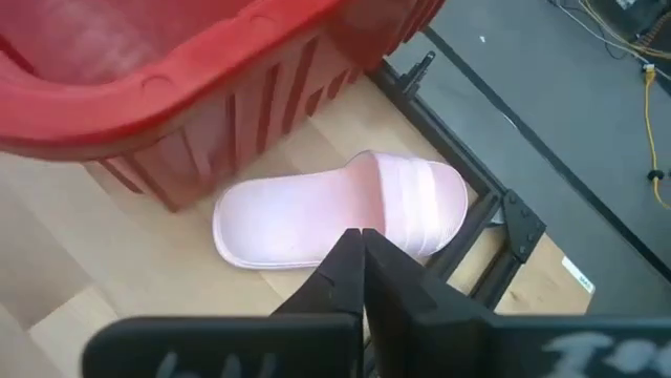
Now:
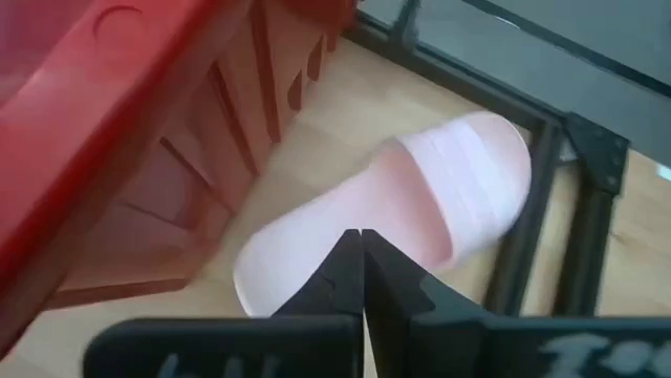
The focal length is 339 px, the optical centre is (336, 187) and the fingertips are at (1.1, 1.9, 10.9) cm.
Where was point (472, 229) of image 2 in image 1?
[404, 238]
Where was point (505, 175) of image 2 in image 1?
[443, 213]
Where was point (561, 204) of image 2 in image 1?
[479, 254]
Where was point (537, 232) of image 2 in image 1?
[455, 265]
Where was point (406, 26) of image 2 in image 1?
[411, 81]
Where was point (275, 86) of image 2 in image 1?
[302, 92]
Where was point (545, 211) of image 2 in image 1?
[466, 254]
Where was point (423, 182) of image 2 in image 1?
[380, 190]
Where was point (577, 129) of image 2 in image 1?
[510, 202]
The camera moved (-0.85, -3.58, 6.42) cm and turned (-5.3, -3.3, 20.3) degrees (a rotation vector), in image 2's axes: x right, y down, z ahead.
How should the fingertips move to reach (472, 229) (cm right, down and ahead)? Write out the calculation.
Match in image 1: (404, 238)
Lens distortion: small
Corrected for the turn = (404, 238) rotated by (5.3, 3.3, -20.3) degrees = (432, 177)
Parallax in y = 177 - 229 = -52 px
Pixels from centre = 177 - 187 = -10 px
Depth = (focal length * move down - pixels from centre * move ahead) / parallax = (339 * (-3.58) - (-10) * 6.42) / (-52) = (-1213.62 - (-64.2)) / (-52) = -1149.42 / (-52) = 22.1 cm
Right of the camera = (x - centre x) * depth / focal length = (472 - 336) * 22.1 / 339 = 8.9 cm
Down from the camera = (y - centre y) * depth / focal length = (229 - 187) * 22.1 / 339 = 2.7 cm
Offset = (right, down, depth) - fingertips = (8.9, 2.7, 22.1) - (1.1, 1.9, 10.9) = (7.8, 0.8, 11.2) cm
Between the fingers? no
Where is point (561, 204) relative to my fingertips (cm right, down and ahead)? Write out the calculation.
Match in image 1: (479, 254)
Lens distortion: small
Corrected for the turn = (479, 254) rotated by (5.3, 3.3, -20.3) degrees = (510, 166)
Parallax in x = 510 - 561 = -51 px
Pixels from centre = 510 - 336 = 174 px
Depth = (focal length * move right - pixels from centre * move ahead) / parallax = (339 * (-0.85) - 174 * 6.42) / (-51) = (-288.15 - 1117.08) / (-51) = -1405.23 / (-51) = 27.6 cm
Right of the camera ~ 18.5 cm
Down from the camera ~ 1.4 cm
Offset = (right, down, depth) - fingertips = (18.5, 1.4, 27.6) - (1.1, 1.9, 10.9) = (17.4, -0.5, 16.7) cm
Between the fingers? no
